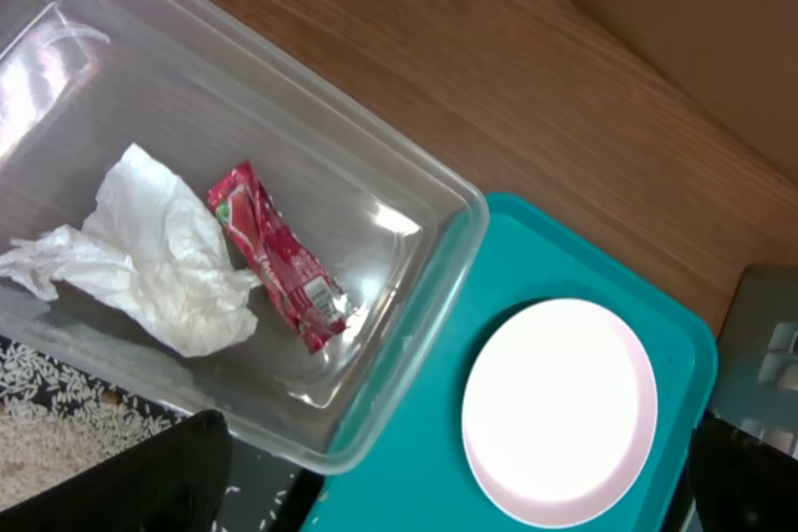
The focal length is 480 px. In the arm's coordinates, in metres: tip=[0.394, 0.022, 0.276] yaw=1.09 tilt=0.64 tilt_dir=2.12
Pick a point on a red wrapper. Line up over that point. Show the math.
Red wrapper: pixel (308, 297)
Going straight down, the gripper lands at: (326, 341)
Offset right in the picture ≈ -0.017 m
Offset up in the picture ≈ 0.032 m
Picture right, in the arm's axes = (cos(yaw), sin(yaw)) = (cos(1.09), sin(1.09)) = (0.462, 0.887)
Picture up, in the arm's axes = (-sin(yaw), cos(yaw)) = (-0.887, 0.462)
Move = offset right · picture right + offset up · picture up = -0.017 · (0.462, 0.887) + 0.032 · (-0.887, 0.462) = (-0.036, 0.000) m
Target = tip + move = (0.394, 0.022) + (-0.036, 0.000) = (0.358, 0.022) m
Distance to move = √((-0.036)² + 0.000²) = 0.036 m
Already lined up (within 0.02 m)? 0.036 ≥ 0.02, so no
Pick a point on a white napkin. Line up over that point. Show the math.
White napkin: pixel (144, 257)
Going straight down, the gripper lands at: (326, 341)
Offset right in the picture ≈ -0.111 m
Offset up in the picture ≈ 0.054 m
Picture right, in the arm's axes = (cos(yaw), sin(yaw)) = (cos(1.09), sin(1.09)) = (0.462, 0.887)
Picture up, in the arm's axes = (-sin(yaw), cos(yaw)) = (-0.887, 0.462)
Move = offset right · picture right + offset up · picture up = -0.111 · (0.462, 0.887) + 0.054 · (-0.887, 0.462) = (-0.099, -0.074) m
Target = tip + move = (0.394, 0.022) + (-0.099, -0.074) = (0.295, -0.052) m
Distance to move = √((-0.099)² + (-0.074)²) = 0.124 m
Already lined up (within 0.02 m)? 0.124 ≥ 0.02, so no
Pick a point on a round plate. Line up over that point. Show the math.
Round plate: pixel (560, 393)
Going straight down, the gripper lands at: (326, 341)
Offset right in the picture ≈ 0.198 m
Offset up in the picture ≈ -0.048 m
Picture right, in the arm's axes = (cos(yaw), sin(yaw)) = (cos(1.09), sin(1.09)) = (0.462, 0.887)
Picture up, in the arm's axes = (-sin(yaw), cos(yaw)) = (-0.887, 0.462)
Move = offset right · picture right + offset up · picture up = 0.198 · (0.462, 0.887) + (-0.048) · (-0.887, 0.462) = (0.134, 0.153) m
Target = tip + move = (0.394, 0.022) + (0.134, 0.153) = (0.528, 0.175) m
Distance to move = √(0.134² + 0.153²) = 0.203 m
Already lined up (within 0.02 m)? 0.203 ≥ 0.02, so no
